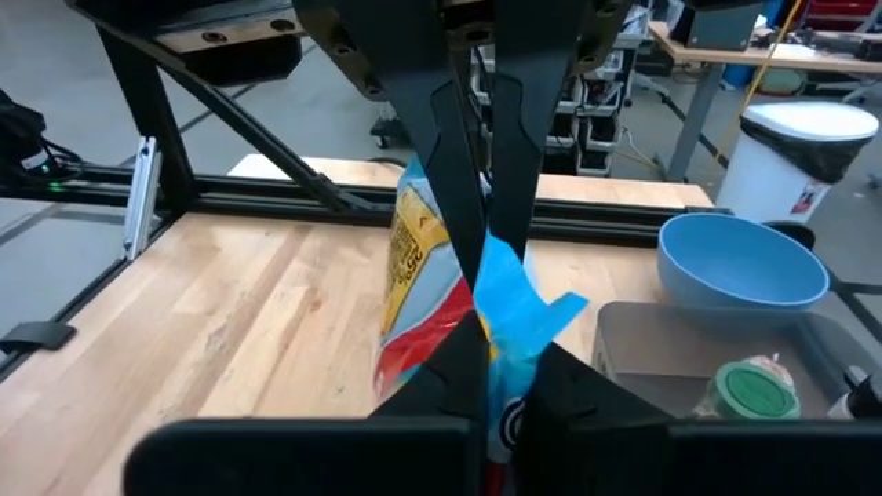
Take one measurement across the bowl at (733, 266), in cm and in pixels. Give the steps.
Actual size ≈ 15.1 cm
Edge pixels: (657, 258), (821, 263)
Size in pixels = √((821 - 657)² + (263 - 258)²) = 164 px
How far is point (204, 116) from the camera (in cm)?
295.6
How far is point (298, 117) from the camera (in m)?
3.04
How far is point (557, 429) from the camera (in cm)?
5.9
